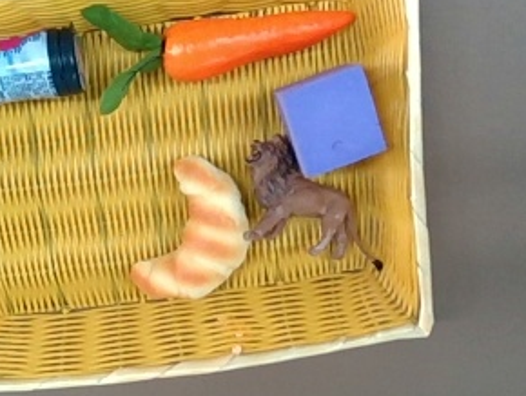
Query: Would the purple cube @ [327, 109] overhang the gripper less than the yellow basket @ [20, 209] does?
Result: Yes.
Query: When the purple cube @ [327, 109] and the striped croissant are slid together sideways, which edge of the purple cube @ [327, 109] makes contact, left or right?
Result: Left.
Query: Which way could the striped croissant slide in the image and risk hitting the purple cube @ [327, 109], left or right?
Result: Right.
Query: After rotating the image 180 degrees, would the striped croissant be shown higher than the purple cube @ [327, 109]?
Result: Yes.
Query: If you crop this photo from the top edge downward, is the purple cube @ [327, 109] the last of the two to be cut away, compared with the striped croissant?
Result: No.
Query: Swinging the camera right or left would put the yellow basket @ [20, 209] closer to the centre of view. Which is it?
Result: Left.
